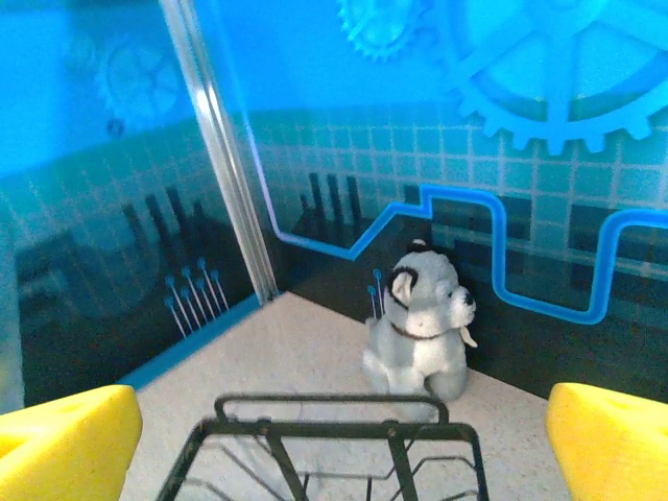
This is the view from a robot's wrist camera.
Find the depth of the spot at (233, 352). Answer in m. Reply in plain English. Answer: 0.779 m, roughly.
the spot at (242, 114) or the spot at (571, 216) nearer to camera
Reply in plain English. Answer: The spot at (571, 216) is closer.
Range to the spot at (162, 63)? Answer in m. Reply in plain English. Answer: Close to 0.709 m.
